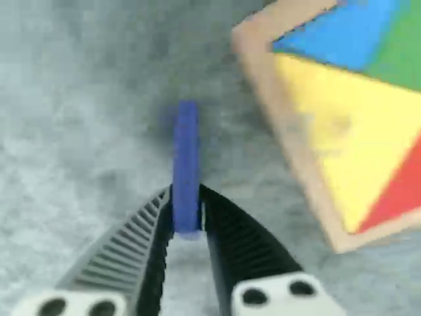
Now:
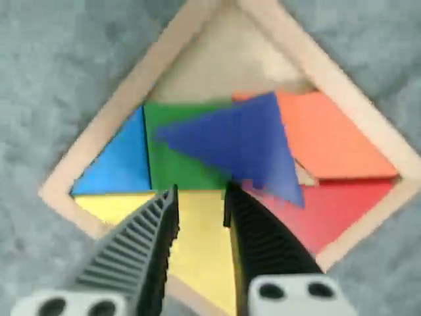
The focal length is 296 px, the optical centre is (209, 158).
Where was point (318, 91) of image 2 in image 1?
out of view
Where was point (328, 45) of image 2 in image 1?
out of view
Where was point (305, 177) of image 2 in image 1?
out of view
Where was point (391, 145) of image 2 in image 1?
out of view
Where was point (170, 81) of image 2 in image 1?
out of view
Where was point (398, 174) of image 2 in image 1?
out of view
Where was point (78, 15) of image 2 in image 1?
out of view
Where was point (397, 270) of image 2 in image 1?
out of view
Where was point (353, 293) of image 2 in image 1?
out of view
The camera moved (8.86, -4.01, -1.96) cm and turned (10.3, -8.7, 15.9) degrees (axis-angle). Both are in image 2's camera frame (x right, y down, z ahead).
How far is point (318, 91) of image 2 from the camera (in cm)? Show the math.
Same point in image 1: out of view, so can't triangulate
Estimated depth ≈ 11.5 cm
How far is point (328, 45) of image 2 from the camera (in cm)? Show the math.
Same point in image 1: out of view, so can't triangulate
Estimated depth ≈ 12.0 cm
